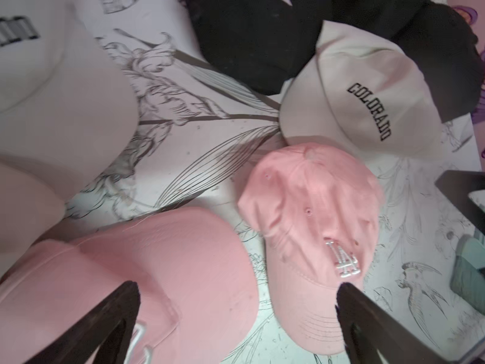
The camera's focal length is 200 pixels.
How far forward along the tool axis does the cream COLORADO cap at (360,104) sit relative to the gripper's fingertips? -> 21.2 cm ahead.
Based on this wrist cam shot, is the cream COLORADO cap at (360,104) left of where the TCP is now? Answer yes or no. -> No
